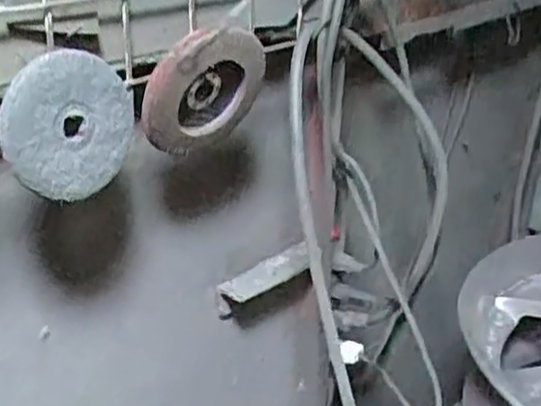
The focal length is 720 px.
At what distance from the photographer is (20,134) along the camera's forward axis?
389 mm

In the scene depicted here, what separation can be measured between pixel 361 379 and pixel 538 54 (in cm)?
48.5

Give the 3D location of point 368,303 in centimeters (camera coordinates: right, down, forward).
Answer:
(9.8, 10.2, 73.8)

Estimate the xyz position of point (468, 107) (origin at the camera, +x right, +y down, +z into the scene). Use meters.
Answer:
(0.258, -0.125, 0.967)

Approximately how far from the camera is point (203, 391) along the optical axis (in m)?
0.681

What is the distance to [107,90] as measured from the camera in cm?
42.2

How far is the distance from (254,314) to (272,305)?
20 mm

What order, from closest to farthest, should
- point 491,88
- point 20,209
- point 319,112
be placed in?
point 20,209
point 319,112
point 491,88

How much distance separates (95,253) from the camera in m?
0.542

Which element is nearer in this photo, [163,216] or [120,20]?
[120,20]

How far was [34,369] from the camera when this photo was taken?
54.2 centimetres

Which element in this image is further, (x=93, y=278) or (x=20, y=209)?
(x=93, y=278)

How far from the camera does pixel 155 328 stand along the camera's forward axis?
61.6cm

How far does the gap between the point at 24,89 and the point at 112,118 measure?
5.9cm

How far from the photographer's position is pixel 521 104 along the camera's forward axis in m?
1.042

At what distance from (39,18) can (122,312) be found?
0.269 metres

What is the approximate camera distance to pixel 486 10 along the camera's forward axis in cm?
80.3

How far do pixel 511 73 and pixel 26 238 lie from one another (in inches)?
27.77

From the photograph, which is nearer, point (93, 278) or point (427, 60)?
point (93, 278)

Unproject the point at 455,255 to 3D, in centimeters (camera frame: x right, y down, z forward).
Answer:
(30.2, 8.6, 121.4)

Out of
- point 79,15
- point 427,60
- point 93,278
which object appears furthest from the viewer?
point 427,60

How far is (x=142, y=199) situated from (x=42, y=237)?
0.088m

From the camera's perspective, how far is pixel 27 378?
540mm
